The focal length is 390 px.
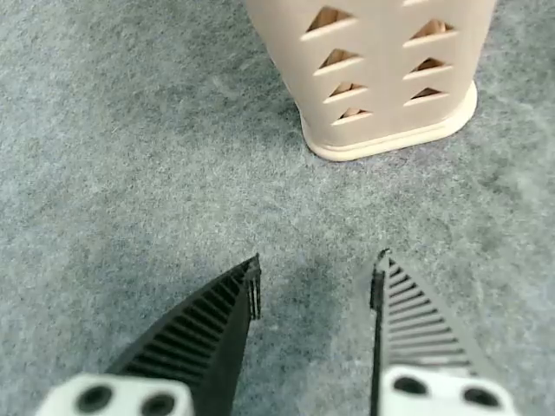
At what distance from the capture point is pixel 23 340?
19.1 centimetres

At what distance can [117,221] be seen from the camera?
195 millimetres

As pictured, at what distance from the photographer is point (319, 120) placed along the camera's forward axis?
14.6 cm

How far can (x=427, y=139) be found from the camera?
158 mm

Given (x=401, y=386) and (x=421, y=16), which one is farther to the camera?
(x=421, y=16)

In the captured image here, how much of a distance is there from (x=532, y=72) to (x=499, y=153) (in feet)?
0.12

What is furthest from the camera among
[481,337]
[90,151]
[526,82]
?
[90,151]

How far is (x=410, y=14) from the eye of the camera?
10.1 cm

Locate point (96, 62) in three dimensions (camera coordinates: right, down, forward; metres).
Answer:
(-0.109, -0.088, 0.238)

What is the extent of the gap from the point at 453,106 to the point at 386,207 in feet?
0.15

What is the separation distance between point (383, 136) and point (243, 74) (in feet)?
0.27

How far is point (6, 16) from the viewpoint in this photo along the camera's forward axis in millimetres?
293

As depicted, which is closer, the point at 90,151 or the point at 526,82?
the point at 526,82

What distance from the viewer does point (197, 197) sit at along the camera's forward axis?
0.18 meters

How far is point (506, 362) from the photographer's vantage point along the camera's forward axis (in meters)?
0.13

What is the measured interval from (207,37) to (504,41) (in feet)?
0.47

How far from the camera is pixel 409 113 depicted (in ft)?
0.48

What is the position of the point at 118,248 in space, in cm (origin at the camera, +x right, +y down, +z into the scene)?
(-7.7, 2.0, 19.0)

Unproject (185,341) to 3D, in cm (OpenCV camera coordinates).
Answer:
(-2.1, 3.1, 9.1)

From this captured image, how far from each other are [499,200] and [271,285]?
0.09 meters

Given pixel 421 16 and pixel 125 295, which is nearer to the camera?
pixel 421 16

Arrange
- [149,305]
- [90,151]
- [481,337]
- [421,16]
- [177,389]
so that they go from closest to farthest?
1. [177,389]
2. [421,16]
3. [481,337]
4. [149,305]
5. [90,151]
